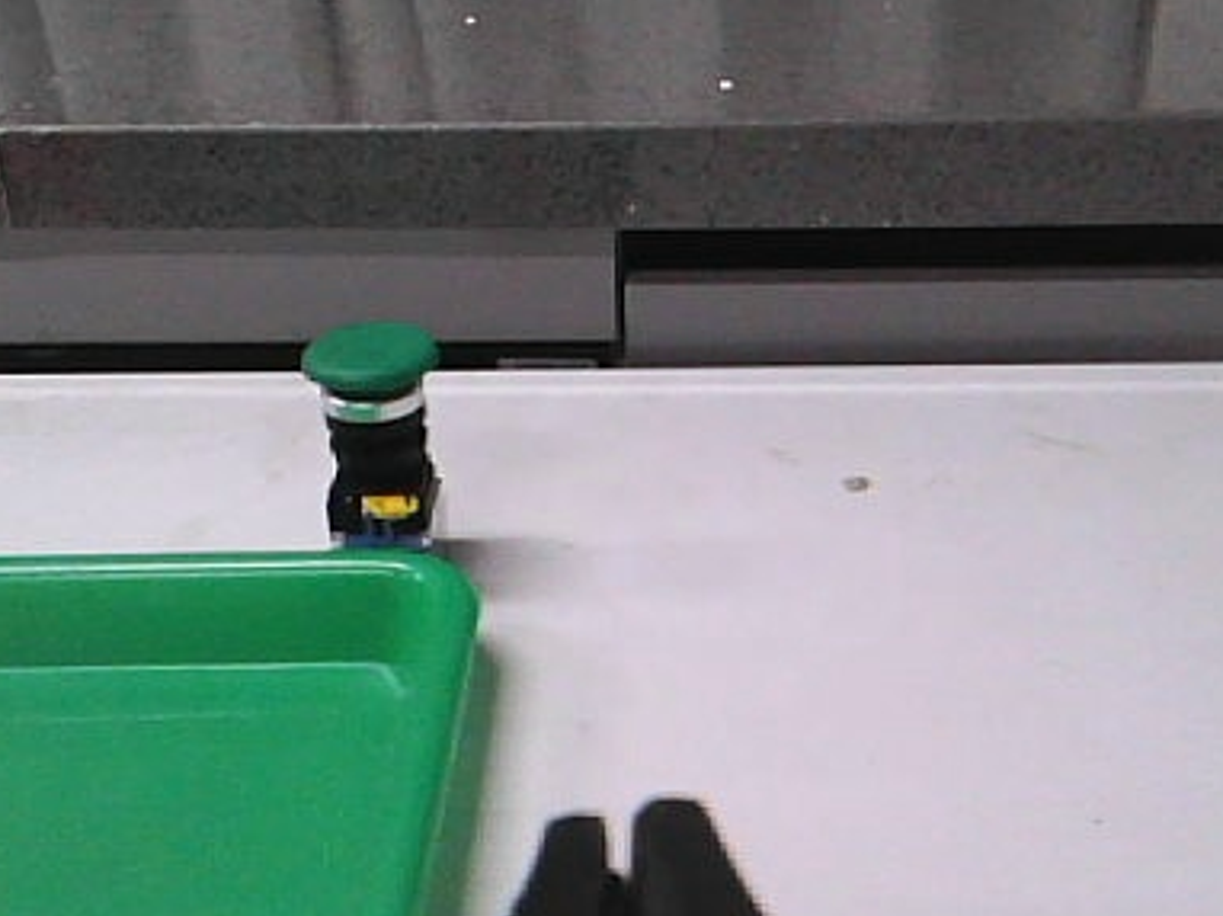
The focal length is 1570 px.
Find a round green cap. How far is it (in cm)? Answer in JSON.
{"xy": [379, 357], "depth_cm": 44.0}
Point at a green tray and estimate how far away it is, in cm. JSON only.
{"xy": [17, 869], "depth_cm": 37.4}
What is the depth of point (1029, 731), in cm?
40.8
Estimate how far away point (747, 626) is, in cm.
45.3
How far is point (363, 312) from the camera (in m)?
0.611
